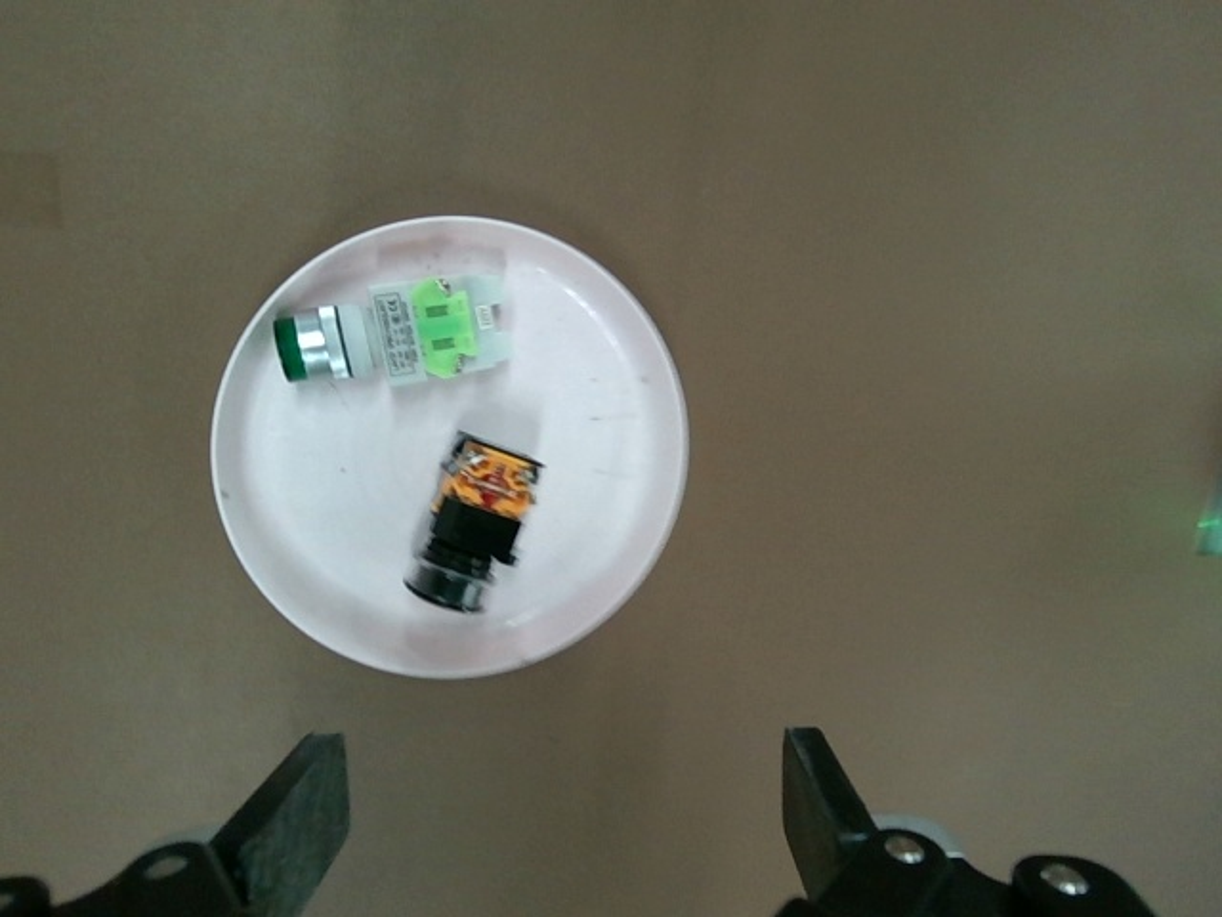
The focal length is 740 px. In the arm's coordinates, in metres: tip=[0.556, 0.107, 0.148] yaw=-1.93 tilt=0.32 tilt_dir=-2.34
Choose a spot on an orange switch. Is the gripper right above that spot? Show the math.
Orange switch: pixel (480, 522)
Where the gripper would land: (490, 558)
Gap right in the image ≈ -0.003 m
Gap up in the image ≈ 0.015 m
Image right, in the arm's axes = (cos(yaw), sin(yaw)) = (cos(-1.93), sin(-1.93)) = (-0.352, -0.936)
Image up, in the arm's axes = (-sin(yaw), cos(yaw)) = (0.936, -0.352)
Move = gap right * image right + gap up * image up = -0.003 * (-0.352, -0.936) + 0.015 * (0.936, -0.352) = (0.015, -0.002) m
Goal = tip + move = (0.556, 0.107) + (0.015, -0.002) = (0.571, 0.105) m
Length of the move = sqrt(0.015^2 + (-0.002)^2) = 0.015 m
Lined up (within 0.02 m)? 0.015 < 0.02, so yes
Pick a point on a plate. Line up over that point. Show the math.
Plate: pixel (602, 451)
Where the gripper would land: (490, 558)
Gap right in the image ≈ 0.055 m
Gap up in the image ≈ 0.032 m
Image right, in the arm's axes = (cos(yaw), sin(yaw)) = (cos(-1.93), sin(-1.93)) = (-0.352, -0.936)
Image up, in the arm's axes = (-sin(yaw), cos(yaw)) = (0.936, -0.352)
Move = gap right * image right + gap up * image up = 0.055 * (-0.352, -0.936) + 0.032 * (0.936, -0.352) = (0.011, -0.063) m
Goal = tip + move = (0.556, 0.107) + (0.011, -0.063) = (0.567, 0.044) m
Length of the move = sqrt(0.011^2 + (-0.063)^2) = 0.064 m
Lined up to begin with (within 0.02 m)? 0.064 >= 0.02, so no
